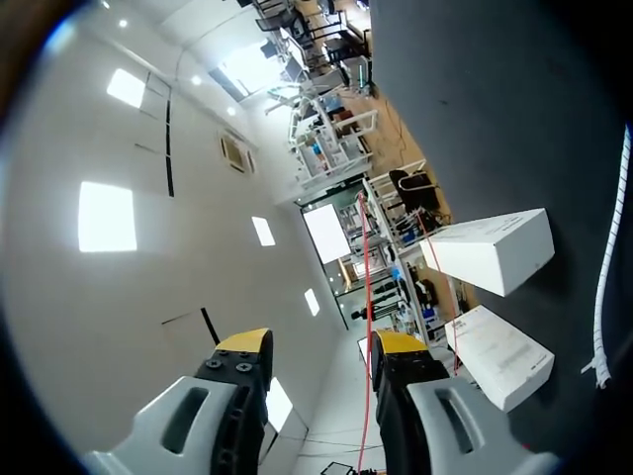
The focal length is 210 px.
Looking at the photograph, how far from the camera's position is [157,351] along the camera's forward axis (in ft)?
3.519

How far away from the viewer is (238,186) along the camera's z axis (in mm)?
3491

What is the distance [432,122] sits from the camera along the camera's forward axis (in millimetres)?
319

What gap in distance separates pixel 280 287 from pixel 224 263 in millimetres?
1433

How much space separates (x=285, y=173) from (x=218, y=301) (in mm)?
3592

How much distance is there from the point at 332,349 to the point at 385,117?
5064 millimetres

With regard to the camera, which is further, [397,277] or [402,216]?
[402,216]

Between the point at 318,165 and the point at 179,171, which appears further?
the point at 318,165

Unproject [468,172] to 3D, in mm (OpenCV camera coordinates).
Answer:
(260, -124, 289)

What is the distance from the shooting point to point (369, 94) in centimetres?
232.6

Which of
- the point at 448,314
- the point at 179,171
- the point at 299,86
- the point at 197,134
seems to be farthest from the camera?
the point at 448,314

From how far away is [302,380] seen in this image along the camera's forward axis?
290.2cm

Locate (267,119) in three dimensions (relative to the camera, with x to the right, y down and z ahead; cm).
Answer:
(-144.6, -327.5, 473.3)

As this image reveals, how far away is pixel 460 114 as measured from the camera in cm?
22.6

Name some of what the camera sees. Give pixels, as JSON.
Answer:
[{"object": "tape", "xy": [369, 327]}]

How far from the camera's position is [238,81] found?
395.0cm

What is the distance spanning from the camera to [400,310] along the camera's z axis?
2.047 meters

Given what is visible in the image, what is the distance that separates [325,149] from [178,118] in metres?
3.175
